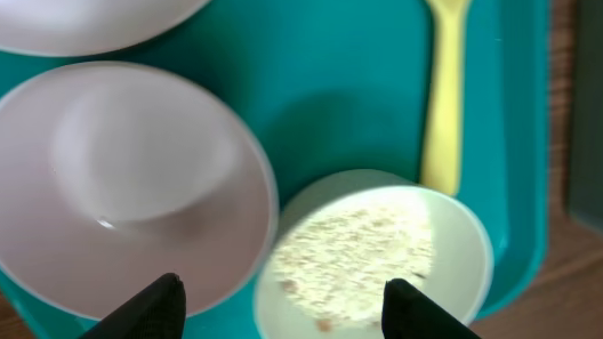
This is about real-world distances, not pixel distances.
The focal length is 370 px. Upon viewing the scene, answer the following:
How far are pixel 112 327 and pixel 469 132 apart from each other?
0.650 feet

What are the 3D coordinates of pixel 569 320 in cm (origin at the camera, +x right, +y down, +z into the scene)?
(20.5, 11.6, 29.3)

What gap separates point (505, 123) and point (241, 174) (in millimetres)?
148

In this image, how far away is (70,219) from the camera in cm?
18.3

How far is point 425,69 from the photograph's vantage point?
0.190 meters

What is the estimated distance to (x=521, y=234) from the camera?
0.237 metres

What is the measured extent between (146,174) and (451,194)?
16.8cm

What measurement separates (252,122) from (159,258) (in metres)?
0.085

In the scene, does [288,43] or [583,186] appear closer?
[288,43]

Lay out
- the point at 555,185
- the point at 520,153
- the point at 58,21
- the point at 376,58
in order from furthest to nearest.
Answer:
the point at 555,185, the point at 520,153, the point at 376,58, the point at 58,21

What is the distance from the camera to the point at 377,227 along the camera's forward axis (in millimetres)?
209

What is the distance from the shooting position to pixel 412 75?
0.191m

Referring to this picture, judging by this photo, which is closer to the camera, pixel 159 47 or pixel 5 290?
pixel 159 47

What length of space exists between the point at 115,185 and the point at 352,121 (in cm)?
12.6

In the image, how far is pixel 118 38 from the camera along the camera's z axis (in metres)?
0.154

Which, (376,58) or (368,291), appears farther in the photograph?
(368,291)

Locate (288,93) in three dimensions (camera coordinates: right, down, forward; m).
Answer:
(-0.007, -0.038, 0.185)

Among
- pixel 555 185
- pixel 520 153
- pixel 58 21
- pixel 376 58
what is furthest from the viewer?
pixel 555 185

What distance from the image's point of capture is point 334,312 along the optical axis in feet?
0.729

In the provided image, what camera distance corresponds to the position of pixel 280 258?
0.207 metres

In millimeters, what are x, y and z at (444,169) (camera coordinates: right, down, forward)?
(78, 0, 206)

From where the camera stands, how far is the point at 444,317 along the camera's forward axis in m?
0.072

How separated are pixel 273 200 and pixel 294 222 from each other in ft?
0.077
